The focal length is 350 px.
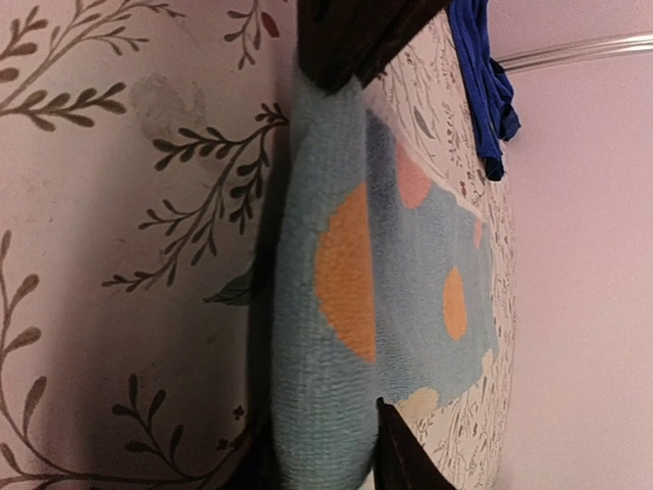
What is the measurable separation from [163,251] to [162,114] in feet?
0.114

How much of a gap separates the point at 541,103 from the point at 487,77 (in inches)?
8.98

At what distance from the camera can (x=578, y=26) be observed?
480 millimetres

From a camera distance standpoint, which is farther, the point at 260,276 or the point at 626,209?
the point at 626,209

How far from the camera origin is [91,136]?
62 millimetres

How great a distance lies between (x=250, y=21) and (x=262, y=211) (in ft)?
0.223

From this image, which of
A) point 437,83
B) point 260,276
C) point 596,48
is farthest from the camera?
point 596,48

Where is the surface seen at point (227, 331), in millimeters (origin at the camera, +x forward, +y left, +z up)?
(89, 27, -24)

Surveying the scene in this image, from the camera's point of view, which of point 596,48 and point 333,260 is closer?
point 333,260

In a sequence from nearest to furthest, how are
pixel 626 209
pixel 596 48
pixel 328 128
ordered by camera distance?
pixel 328 128 < pixel 626 209 < pixel 596 48

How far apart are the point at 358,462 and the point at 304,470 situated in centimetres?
1.2

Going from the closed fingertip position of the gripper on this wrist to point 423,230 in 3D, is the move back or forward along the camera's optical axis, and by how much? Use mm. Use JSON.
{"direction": "forward", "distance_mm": 90}

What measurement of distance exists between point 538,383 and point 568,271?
18.8 centimetres

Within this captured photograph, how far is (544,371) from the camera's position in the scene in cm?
45.3

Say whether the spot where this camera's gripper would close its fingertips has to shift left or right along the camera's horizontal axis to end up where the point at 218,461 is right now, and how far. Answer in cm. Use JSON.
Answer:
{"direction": "left", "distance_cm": 3.2}

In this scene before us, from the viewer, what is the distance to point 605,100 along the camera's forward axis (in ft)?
1.601

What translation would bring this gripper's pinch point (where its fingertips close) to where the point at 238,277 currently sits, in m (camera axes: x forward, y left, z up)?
(0.000, 0.026, 0.043)

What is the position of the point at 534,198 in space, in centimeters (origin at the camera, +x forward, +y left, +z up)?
(54.6, -36.9, 7.8)

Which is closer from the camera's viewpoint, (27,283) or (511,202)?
(27,283)

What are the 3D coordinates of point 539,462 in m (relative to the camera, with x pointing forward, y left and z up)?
(0.400, -0.331, -0.346)

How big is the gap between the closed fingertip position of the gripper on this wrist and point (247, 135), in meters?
0.089

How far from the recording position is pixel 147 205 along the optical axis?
0.074 meters

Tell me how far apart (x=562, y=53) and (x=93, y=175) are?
0.818 metres

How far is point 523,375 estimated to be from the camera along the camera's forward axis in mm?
470

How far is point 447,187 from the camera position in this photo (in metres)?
0.247

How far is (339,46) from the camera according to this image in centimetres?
6.5

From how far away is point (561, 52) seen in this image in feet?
1.777
